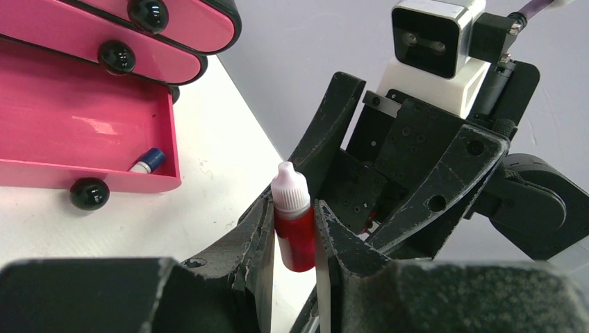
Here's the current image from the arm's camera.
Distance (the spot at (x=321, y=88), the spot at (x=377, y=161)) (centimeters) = 41.9
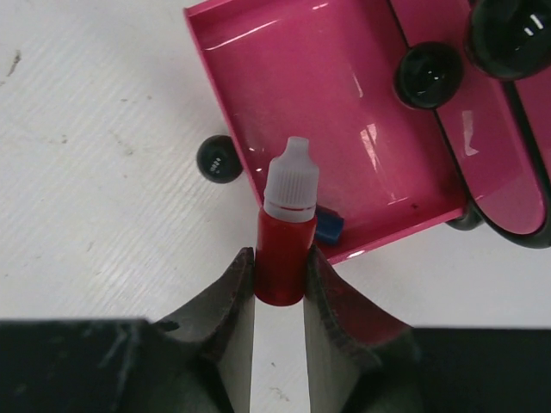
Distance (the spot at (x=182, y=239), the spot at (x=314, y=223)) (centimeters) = 15.7
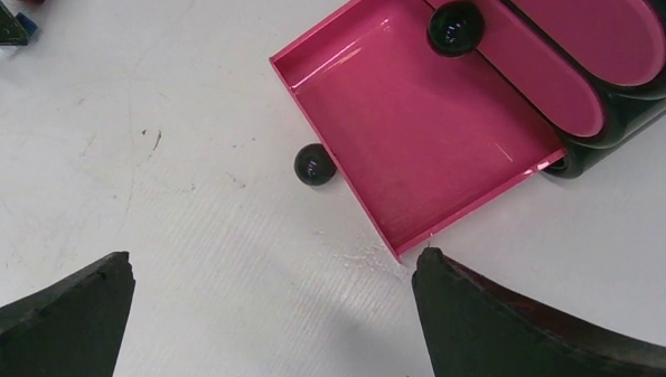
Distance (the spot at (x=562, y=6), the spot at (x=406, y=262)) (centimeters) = 18.8
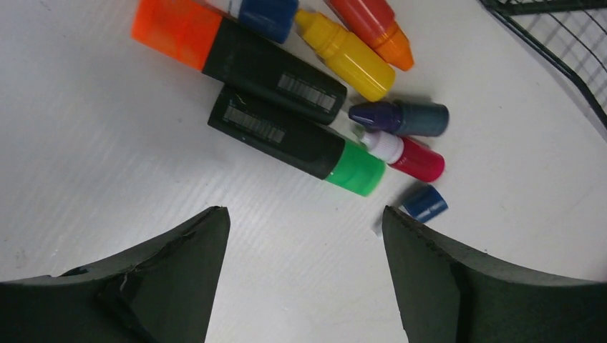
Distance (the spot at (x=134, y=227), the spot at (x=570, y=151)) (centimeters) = 32.5
